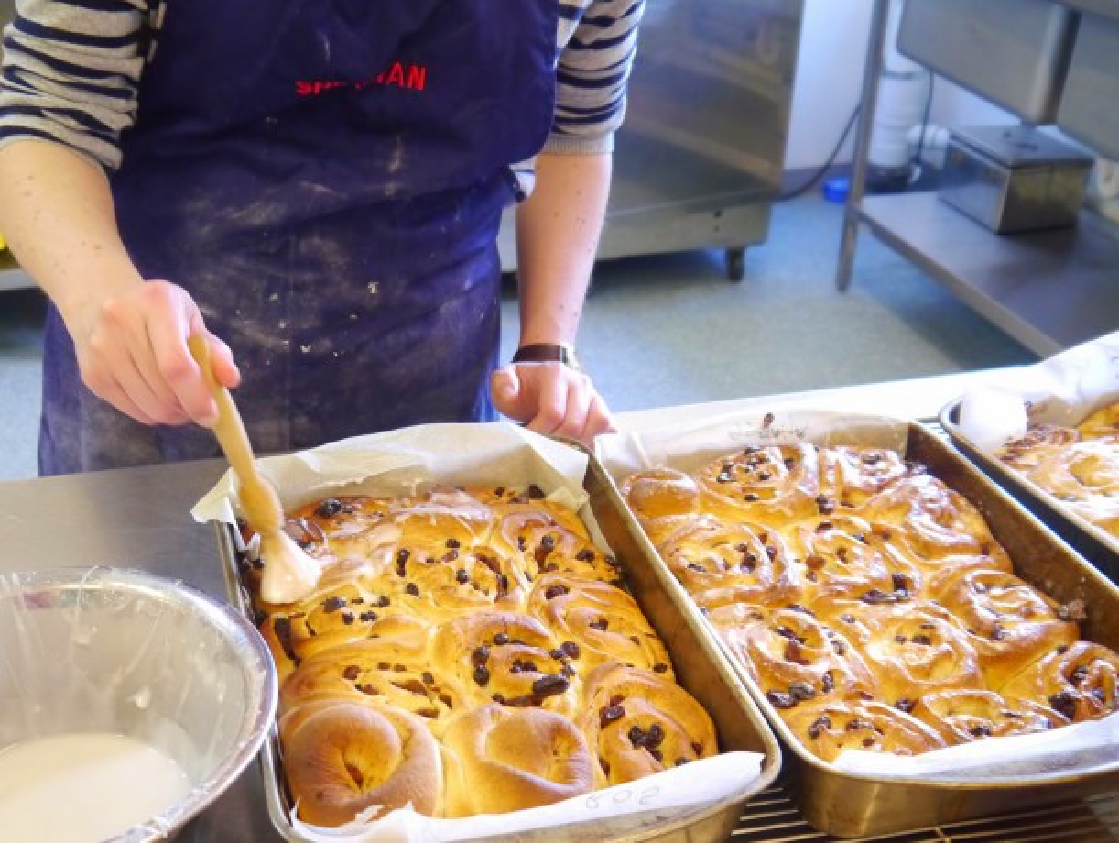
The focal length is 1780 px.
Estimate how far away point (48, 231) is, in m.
1.280
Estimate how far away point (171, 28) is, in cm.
134.4
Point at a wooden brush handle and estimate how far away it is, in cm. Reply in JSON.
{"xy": [226, 415], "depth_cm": 117.8}
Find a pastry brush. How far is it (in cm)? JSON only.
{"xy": [257, 497], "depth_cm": 123.1}
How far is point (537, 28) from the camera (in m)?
1.432
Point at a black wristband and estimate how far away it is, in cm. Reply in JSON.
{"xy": [548, 354], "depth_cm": 155.8}
